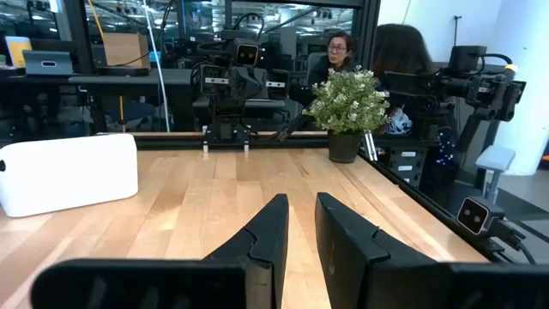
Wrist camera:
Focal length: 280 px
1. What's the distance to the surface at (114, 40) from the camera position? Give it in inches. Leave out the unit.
43
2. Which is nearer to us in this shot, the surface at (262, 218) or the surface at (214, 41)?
surface at (262, 218)
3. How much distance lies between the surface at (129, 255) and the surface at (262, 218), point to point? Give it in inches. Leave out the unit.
13
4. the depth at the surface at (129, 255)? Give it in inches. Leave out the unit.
14
